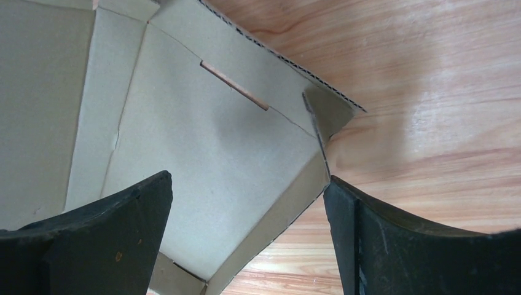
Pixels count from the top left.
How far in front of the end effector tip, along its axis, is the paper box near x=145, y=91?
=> About 0.059 meters along the axis.
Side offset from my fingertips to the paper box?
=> Probably 0.069 meters to the left.
